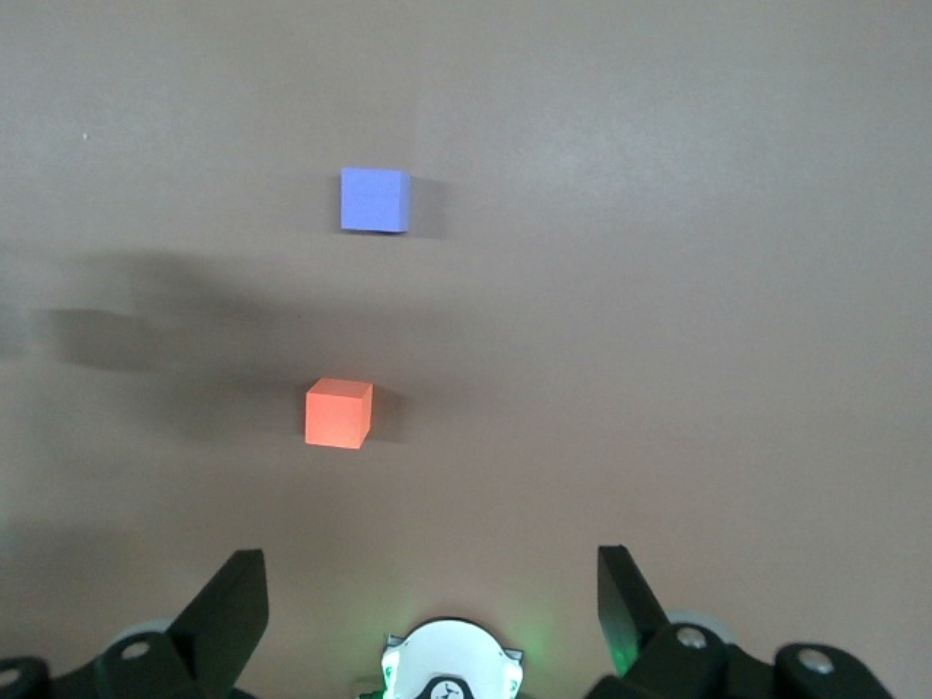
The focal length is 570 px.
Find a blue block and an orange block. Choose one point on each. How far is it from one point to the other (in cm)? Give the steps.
Blue block: at (373, 195), depth ≈ 56.8 cm
Orange block: at (338, 421), depth ≈ 62.8 cm
Gap across the image ≈ 24.0 cm
Depth gap = 62.8 - 56.8 = 6.0 cm
Distance = sqrt(gap across the image^2 + depth gap^2) = sqrt(24.0^2 + 6.0^2) = 24.7 cm
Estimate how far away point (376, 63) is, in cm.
59.2
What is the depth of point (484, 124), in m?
0.600
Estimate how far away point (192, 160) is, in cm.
62.9
